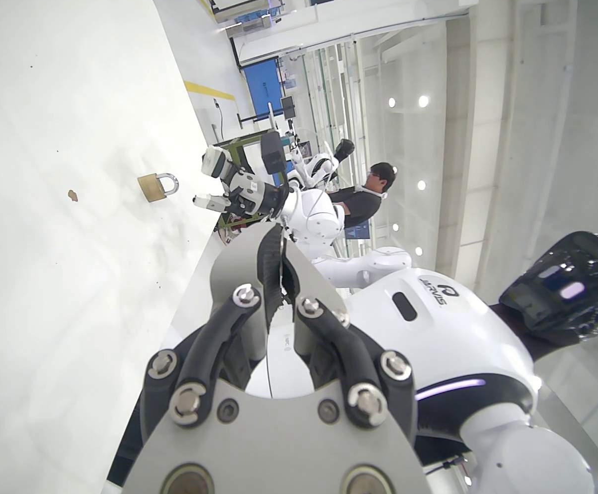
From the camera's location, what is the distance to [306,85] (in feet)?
17.05

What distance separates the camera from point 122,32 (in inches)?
15.42

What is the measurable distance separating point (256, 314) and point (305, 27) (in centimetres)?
497.5

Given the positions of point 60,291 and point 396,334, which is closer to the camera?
point 60,291

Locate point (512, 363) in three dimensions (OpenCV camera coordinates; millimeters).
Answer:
(305, 165, 336)

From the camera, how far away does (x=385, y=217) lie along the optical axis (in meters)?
5.88

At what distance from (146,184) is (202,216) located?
0.23 meters

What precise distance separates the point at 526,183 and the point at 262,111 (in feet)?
15.68

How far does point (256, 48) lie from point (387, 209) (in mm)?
4249

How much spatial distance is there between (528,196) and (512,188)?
0.833 ft

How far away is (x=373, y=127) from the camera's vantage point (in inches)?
209.68

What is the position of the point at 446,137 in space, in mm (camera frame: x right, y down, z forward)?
(2354, -1738, 3789)

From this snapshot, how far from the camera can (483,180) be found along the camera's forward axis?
3.32m

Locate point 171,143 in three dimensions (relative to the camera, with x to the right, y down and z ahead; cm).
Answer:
(-29.2, -23.6, 51.7)

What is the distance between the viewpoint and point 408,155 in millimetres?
4860

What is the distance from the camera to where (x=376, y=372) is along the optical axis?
0.07 metres

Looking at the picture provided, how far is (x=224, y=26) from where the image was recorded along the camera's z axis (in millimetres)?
4217

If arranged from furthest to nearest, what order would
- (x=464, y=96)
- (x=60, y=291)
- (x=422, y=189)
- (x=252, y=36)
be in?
(x=422, y=189) > (x=252, y=36) > (x=464, y=96) > (x=60, y=291)

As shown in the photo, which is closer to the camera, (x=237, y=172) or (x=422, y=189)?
(x=237, y=172)

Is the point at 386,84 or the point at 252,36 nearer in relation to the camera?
the point at 252,36

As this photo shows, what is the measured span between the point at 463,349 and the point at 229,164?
0.46 meters

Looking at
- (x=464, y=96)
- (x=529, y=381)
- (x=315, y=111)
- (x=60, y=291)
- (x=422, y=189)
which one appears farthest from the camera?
(x=315, y=111)

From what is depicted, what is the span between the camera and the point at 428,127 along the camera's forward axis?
4139 mm
